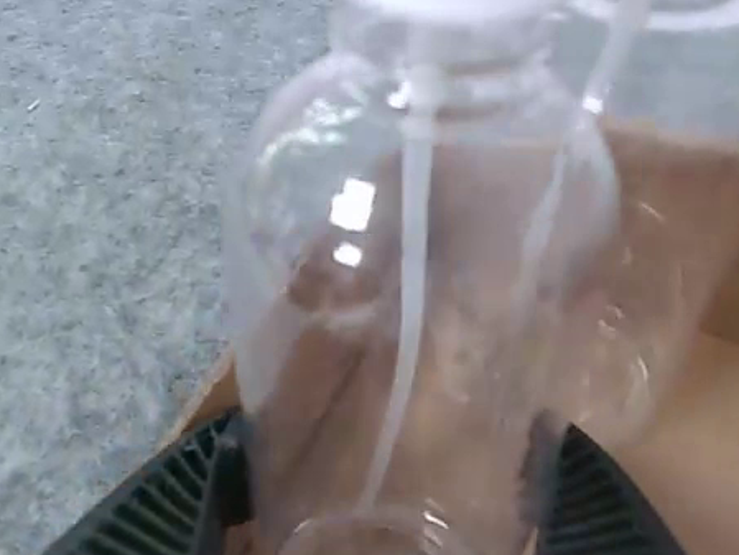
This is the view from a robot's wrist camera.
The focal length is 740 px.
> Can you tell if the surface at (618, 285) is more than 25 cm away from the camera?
No.
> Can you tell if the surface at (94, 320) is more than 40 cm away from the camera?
No.
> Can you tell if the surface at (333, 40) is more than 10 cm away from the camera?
Yes.
